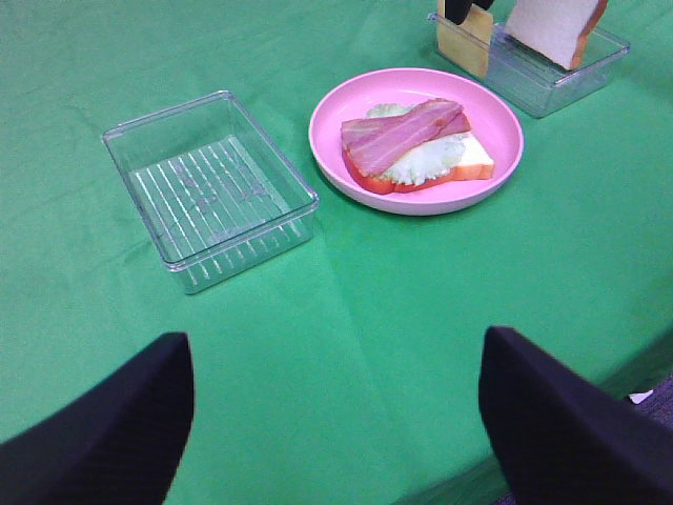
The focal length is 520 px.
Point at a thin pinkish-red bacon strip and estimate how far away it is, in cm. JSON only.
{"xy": [374, 142], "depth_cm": 50.7}
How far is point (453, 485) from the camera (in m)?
0.34
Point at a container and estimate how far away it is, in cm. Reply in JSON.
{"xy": [223, 202], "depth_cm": 49.7}
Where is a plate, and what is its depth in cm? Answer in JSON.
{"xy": [407, 86], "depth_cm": 58.6}
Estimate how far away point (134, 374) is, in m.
0.10
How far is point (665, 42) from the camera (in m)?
0.68
